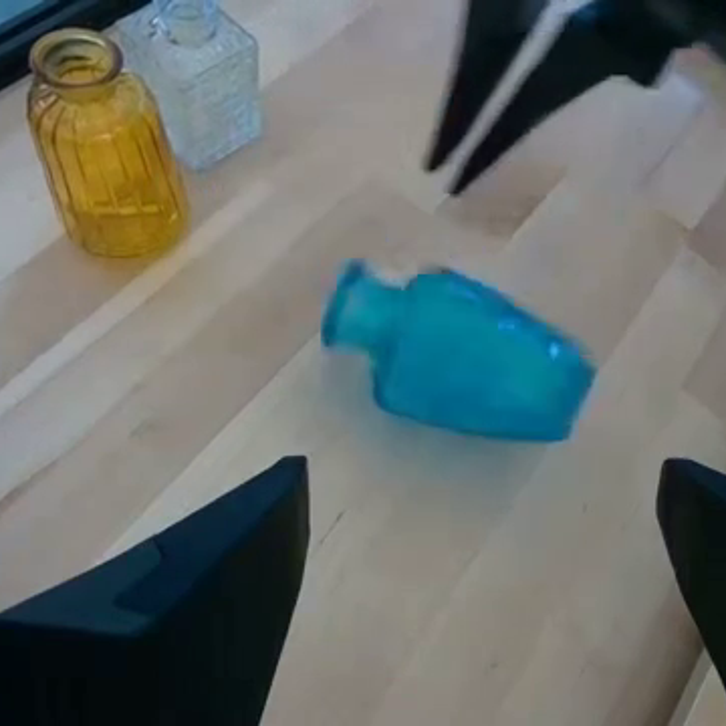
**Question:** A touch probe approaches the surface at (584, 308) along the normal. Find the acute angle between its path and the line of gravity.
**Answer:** around 0°

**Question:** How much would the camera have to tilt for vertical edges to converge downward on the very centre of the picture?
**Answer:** around 25°

